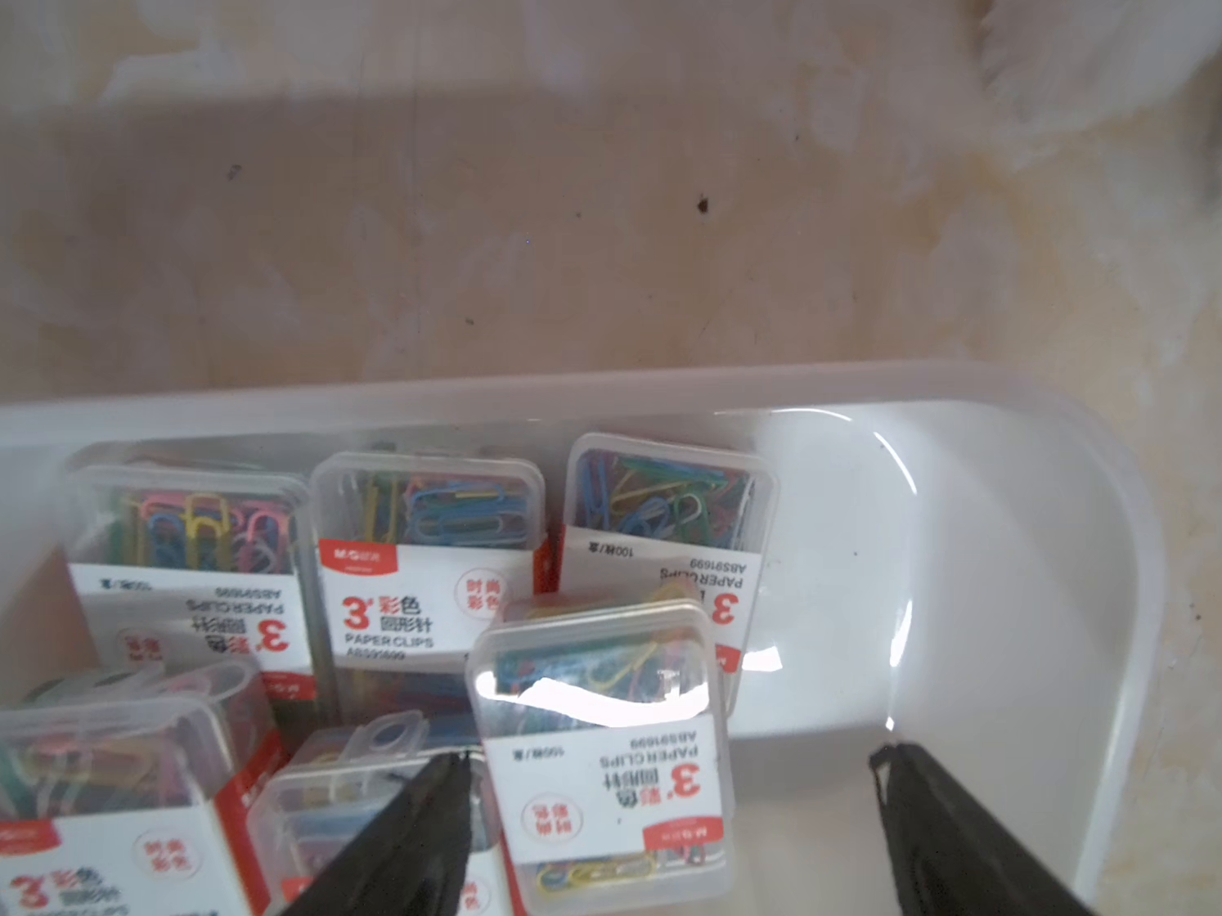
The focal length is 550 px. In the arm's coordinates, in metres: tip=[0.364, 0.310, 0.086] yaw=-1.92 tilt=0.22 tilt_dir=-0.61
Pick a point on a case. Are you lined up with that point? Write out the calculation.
Case: pixel (603, 679)
Spot straight below the gripper: (669, 706)
Gap right in the image ≈ -0.015 m
Gap up in the image ≈ 0.005 m
Image right, in the arm's axes = (cos(yaw), sin(yaw)) = (cos(-1.92), sin(-1.92)) = (-0.342, -0.940)
Image up, in the arm's axes = (-sin(yaw), cos(yaw)) = (0.940, -0.342)
Move = gap right × image right + gap up × image up = -0.015 × (-0.342, -0.940) + 0.005 × (0.940, -0.342) = (0.010, 0.012) m
Target = tip + move = (0.364, 0.310) + (0.010, 0.012) = (0.374, 0.322) m
Length of the move = √(0.010² + 0.012²) = 0.016 m
Lined up (within 0.02 m)? 0.016 < 0.02, so yes
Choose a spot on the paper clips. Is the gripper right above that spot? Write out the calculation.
Paper clips: pixel (425, 552)
Spot straight below the gripper: (669, 706)
Gap right in the image ≈ -0.057 m
Gap up in the image ≈ 0.026 m
Image right, in the arm's axes = (cos(yaw), sin(yaw)) = (cos(-1.92), sin(-1.92)) = (-0.342, -0.940)
Image up, in the arm's axes = (-sin(yaw), cos(yaw)) = (0.940, -0.342)
Move = gap right × image right + gap up × image up = -0.057 × (-0.342, -0.940) + 0.026 × (0.940, -0.342) = (0.044, 0.045) m
Target = tip + move = (0.364, 0.310) + (0.044, 0.045) = (0.408, 0.355) m
Length of the move = √(0.044² + 0.045²) = 0.063 m
Lined up (within 0.02 m)? 0.063 ≥ 0.02, so no
